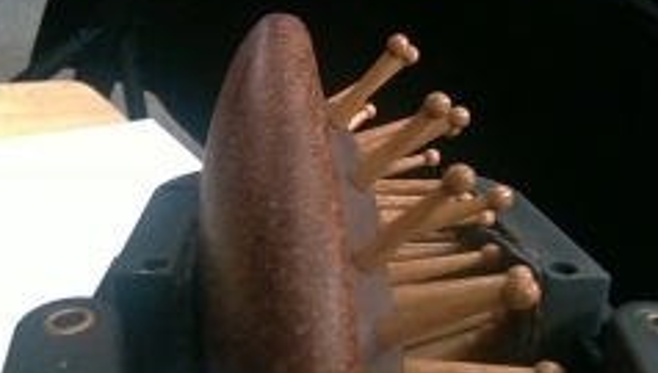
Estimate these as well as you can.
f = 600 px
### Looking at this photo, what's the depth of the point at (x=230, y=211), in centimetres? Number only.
7.6

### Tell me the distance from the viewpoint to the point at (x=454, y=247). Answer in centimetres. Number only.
9.6

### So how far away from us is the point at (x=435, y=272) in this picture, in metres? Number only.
0.091

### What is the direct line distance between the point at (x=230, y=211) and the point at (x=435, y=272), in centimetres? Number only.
3.4

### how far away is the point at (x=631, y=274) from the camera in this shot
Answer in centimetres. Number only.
102.6

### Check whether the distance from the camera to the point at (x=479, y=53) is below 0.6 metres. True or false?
False

